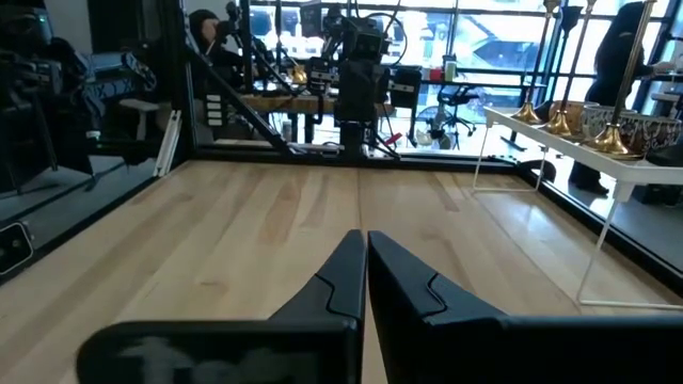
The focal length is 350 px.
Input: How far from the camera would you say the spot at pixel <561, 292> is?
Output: 38 cm
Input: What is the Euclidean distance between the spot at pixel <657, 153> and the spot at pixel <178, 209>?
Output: 60 cm
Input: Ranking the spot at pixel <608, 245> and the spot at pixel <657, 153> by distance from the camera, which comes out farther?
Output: the spot at pixel <608, 245>
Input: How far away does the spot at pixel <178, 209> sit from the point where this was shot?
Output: 53 cm
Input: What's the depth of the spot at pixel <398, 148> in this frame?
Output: 83 cm
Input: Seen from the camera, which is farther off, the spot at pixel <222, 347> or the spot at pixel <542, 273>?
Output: the spot at pixel <542, 273>
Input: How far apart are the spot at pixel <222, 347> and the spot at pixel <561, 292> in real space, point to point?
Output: 44 cm
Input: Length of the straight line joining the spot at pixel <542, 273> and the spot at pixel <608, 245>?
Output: 15 cm
